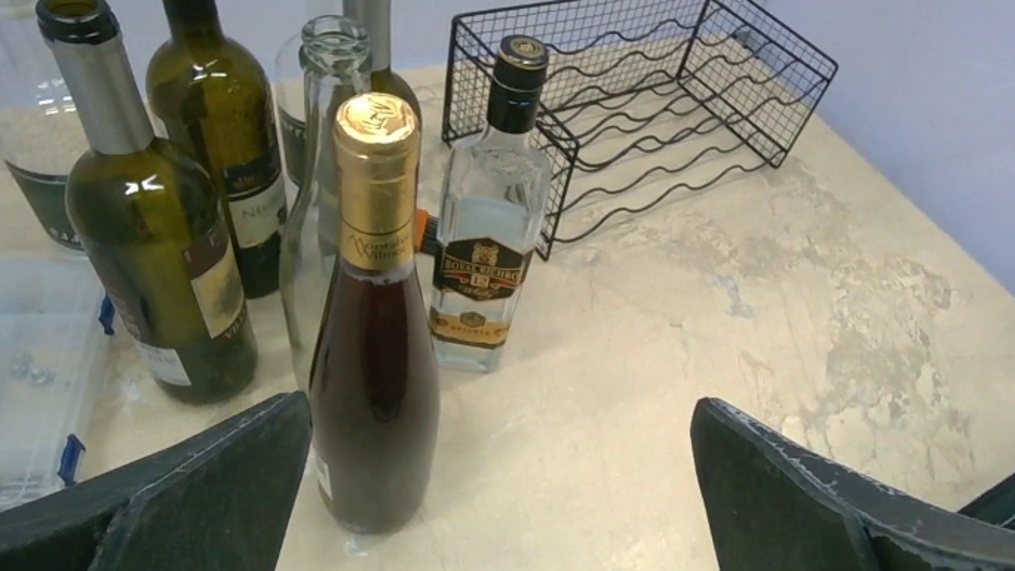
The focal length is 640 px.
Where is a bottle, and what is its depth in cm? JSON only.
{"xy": [141, 196], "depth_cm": 32.5}
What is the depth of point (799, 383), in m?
0.60
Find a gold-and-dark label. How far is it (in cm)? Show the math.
Location: (483, 267)
Edges: (440, 256), (521, 281)
Size in pixels = sqrt((521 - 440)**2 + (281 - 256)**2) = 85 px
Physical size ~ 5.7 cm
Distance = focal length * physical size / size in pixels = 640 * 5.7 / 85 = 42.9 cm
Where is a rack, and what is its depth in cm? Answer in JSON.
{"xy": [687, 82], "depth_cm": 88.1}
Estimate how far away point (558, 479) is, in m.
0.49
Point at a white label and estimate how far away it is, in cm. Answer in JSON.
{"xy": [163, 356], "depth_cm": 41.2}
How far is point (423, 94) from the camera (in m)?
0.76
